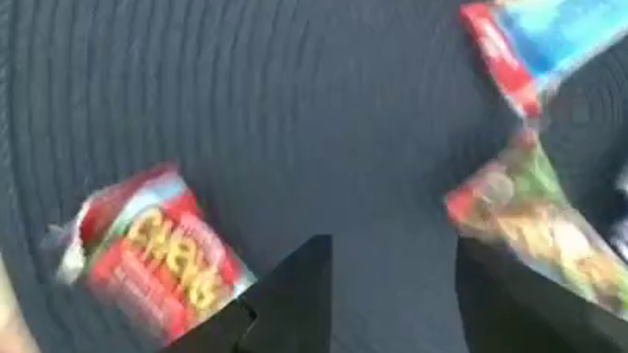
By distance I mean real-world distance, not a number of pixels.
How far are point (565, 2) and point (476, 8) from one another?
0.100 ft

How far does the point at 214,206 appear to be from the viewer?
0.16m

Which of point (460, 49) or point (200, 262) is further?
point (460, 49)

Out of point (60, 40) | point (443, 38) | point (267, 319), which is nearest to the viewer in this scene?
point (267, 319)

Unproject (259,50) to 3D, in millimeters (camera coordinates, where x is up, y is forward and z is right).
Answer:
(38, 156, -16)

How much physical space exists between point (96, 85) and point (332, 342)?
0.11 metres

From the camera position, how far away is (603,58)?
17.9 cm

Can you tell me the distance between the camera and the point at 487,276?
3.35 inches

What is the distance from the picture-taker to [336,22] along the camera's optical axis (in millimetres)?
160

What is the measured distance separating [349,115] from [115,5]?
75 mm

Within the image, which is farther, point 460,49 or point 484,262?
point 460,49

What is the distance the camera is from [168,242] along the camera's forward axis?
0.14m

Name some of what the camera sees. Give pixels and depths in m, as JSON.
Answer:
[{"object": "green-red bar", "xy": [567, 251], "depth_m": 0.161}, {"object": "red bar", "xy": [151, 259], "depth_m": 0.143}]

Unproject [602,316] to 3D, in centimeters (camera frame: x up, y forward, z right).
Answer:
(-1.9, 6.8, 4.0)

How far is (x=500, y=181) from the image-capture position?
0.16 m

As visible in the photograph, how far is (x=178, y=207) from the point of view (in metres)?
0.15

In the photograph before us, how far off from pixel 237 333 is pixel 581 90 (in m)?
0.16

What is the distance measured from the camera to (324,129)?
16.1cm
